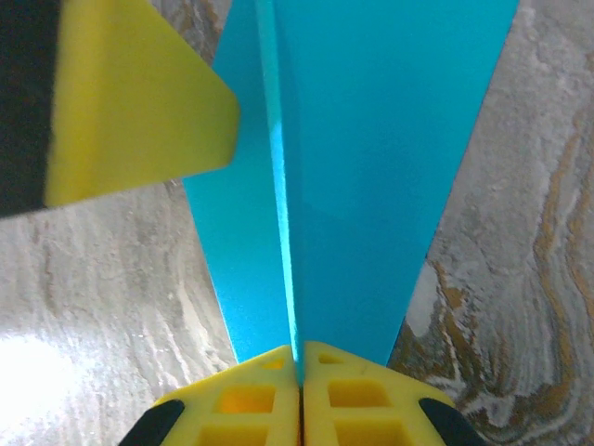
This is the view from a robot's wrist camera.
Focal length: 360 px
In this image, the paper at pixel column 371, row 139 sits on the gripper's right.
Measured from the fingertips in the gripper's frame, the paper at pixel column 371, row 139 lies 0.8 inches right, 1.9 inches up and 1.5 inches forward.
